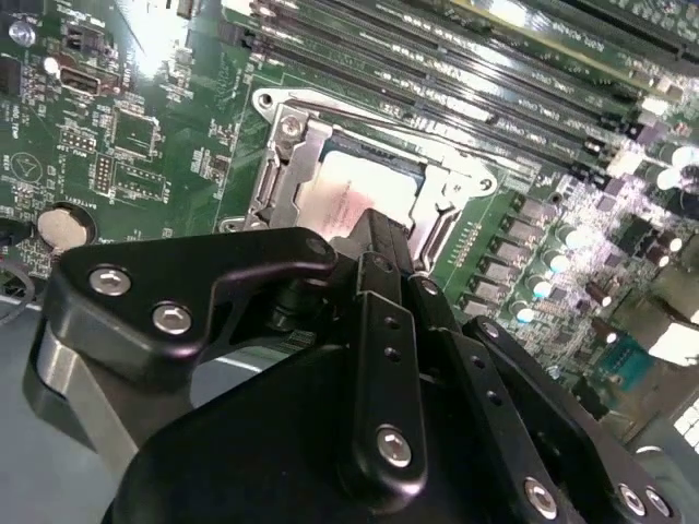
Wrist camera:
The camera is separated from the point at (557, 345) by 0.221 metres.
The camera's distance to the point at (225, 252) comes out to 0.095 metres.
The estimated depth of the point at (624, 221) from the camera is 0.191 metres.
Going straight from the point at (588, 278) to the point at (61, 91) covers 0.240 metres.
The depth at the point at (114, 344) is 0.068 metres.
The camera sees the point at (61, 91) at a depth of 0.165 metres.
